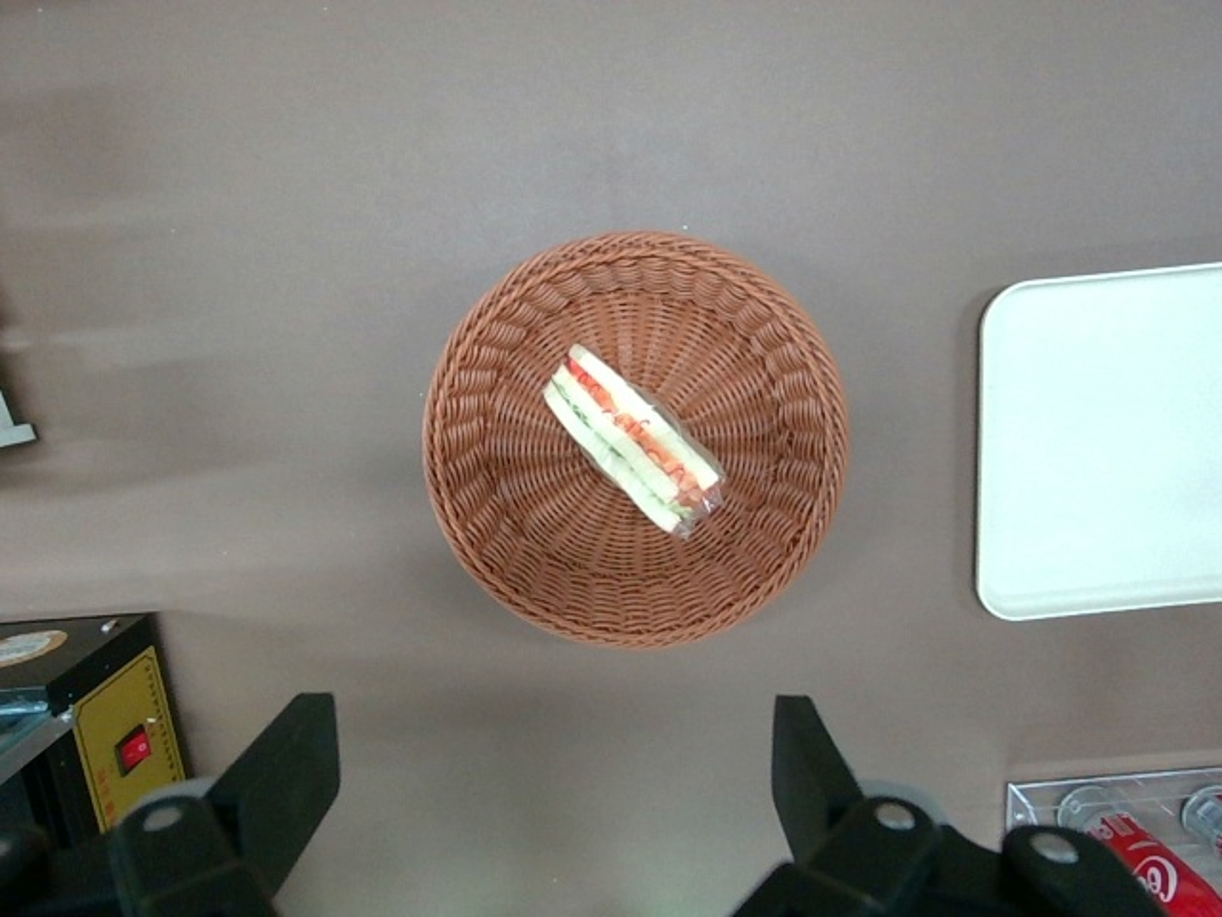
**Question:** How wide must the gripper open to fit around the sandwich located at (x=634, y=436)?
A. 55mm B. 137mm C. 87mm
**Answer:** A

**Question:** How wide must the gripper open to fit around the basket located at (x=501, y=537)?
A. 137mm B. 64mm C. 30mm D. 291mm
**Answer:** D

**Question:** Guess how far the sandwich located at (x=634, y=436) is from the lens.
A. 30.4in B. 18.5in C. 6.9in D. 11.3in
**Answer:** B

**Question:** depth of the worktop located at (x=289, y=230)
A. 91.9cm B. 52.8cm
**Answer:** B

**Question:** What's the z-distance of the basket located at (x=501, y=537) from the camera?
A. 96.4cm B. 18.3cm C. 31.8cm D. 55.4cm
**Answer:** D

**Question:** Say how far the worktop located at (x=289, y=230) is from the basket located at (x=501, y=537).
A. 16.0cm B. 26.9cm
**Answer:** B

